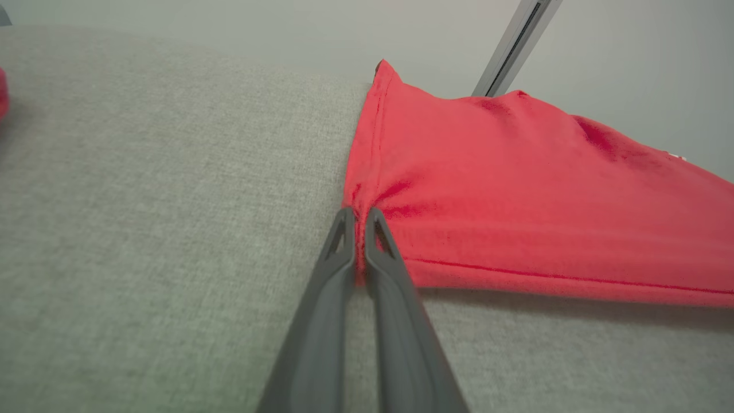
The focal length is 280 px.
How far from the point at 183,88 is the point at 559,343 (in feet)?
0.822

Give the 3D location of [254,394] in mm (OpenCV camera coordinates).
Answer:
(-32, 56, 78)

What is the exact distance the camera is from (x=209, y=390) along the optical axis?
77 millimetres

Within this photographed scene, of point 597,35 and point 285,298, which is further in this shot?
point 597,35

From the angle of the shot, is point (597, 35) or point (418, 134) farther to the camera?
point (597, 35)

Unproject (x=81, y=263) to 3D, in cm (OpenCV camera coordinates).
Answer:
(-9.7, 2.2, 9.1)

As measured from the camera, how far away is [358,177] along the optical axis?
0.464 ft

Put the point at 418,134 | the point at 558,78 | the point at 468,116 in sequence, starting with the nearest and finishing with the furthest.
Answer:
the point at 418,134, the point at 468,116, the point at 558,78

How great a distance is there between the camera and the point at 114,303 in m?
0.086

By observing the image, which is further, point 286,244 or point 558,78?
point 558,78

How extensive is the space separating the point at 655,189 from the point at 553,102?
442 millimetres

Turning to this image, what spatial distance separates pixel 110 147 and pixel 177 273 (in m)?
0.085

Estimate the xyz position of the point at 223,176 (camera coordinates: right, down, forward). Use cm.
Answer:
(-6.7, -1.0, 13.2)

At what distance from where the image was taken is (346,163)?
0.160 metres

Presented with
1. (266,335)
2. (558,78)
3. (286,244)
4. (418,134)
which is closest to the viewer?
(266,335)

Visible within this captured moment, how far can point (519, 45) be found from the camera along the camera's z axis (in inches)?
20.33

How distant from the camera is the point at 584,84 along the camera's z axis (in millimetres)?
541

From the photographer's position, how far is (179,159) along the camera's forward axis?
135 millimetres

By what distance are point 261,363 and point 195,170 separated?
0.094 metres

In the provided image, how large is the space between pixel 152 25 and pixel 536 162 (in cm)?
68.8

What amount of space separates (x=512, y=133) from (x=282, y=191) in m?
0.192

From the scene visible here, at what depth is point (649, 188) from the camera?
0.209 meters

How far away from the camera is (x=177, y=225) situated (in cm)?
10.9
